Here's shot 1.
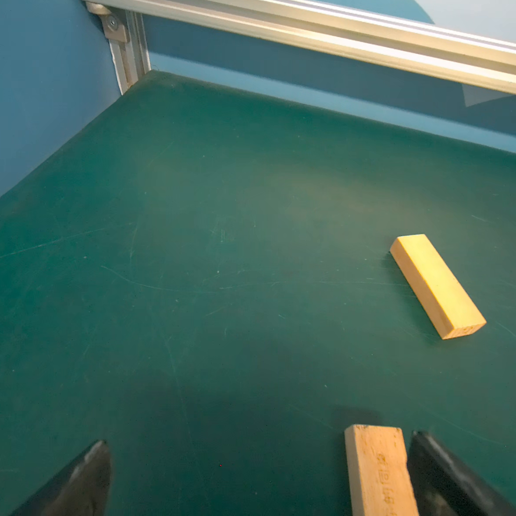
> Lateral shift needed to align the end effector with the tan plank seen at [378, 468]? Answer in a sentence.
I need to move sideways to line up with the tan plank seen at [378, 468], and the move is 5.6cm to the right.
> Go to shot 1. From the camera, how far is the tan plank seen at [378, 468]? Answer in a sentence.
The tan plank seen at [378, 468] lies at roughly 13.4cm from the camera.
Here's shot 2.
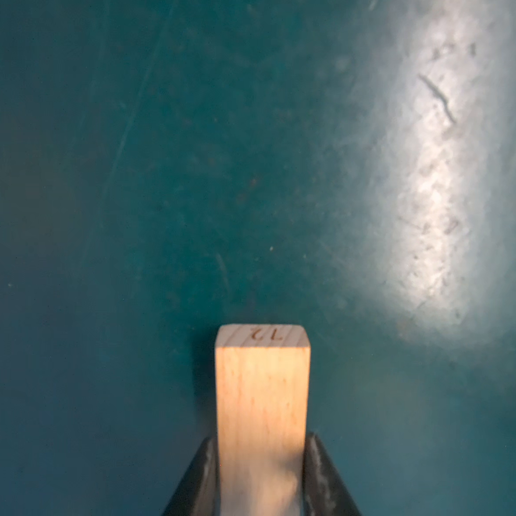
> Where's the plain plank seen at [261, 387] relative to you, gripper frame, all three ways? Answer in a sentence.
The hand-frame displacement from the fingertips to the plain plank seen at [261, 387] is 0.2cm to the right, 3.0cm up and 0.4cm back.
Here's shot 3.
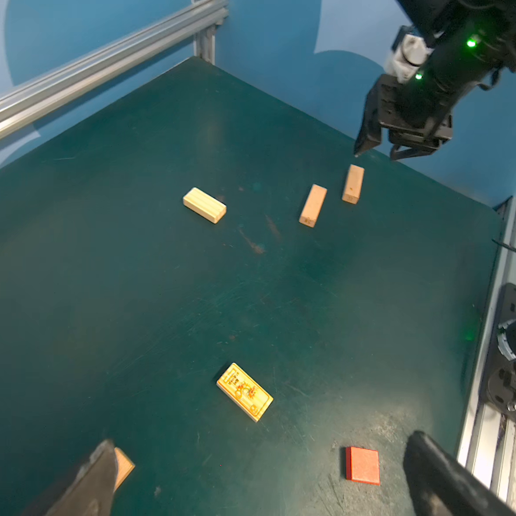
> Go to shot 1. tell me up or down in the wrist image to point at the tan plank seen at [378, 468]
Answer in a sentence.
For the jaws to point directly at the tan plank seen at [378, 468], the camera frame direction is down.
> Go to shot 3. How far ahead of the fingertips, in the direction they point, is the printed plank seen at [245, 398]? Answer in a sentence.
The printed plank seen at [245, 398] lies ahead of the gripper tips, along the gripper axis, by 17.5cm.
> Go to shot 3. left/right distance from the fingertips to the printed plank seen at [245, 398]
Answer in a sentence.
Compared with the fingertips, the printed plank seen at [245, 398] sits off to the side by 1.1cm to the left.
